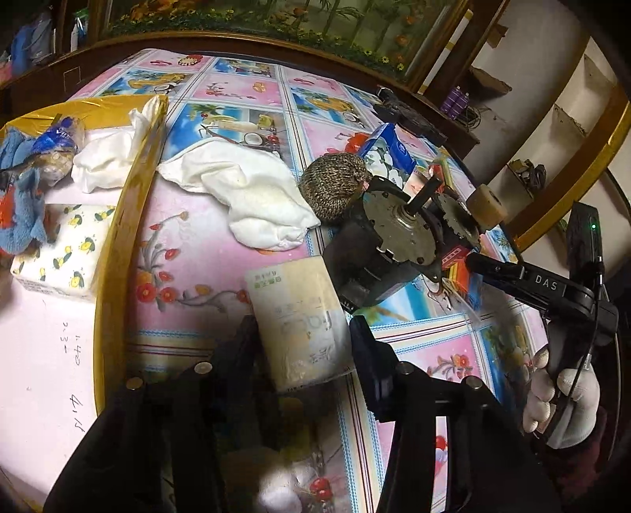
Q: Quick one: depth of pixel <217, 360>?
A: 8.0 cm.
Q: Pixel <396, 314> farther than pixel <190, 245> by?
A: 2.4 cm.
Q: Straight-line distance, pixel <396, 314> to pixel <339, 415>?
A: 8.3 cm.
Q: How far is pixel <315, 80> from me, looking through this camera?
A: 42.3 cm.
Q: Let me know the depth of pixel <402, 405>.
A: 6.2 cm.
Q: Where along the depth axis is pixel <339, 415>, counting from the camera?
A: 11.3 cm.
